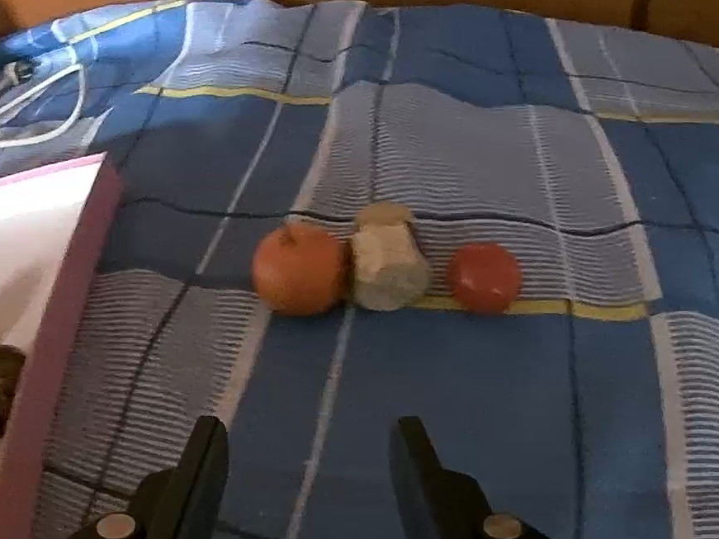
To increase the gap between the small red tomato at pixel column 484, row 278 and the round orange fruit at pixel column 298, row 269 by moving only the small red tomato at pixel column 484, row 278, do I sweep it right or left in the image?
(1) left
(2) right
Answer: (2)
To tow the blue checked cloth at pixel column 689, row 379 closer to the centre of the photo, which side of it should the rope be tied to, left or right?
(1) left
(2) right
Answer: (1)
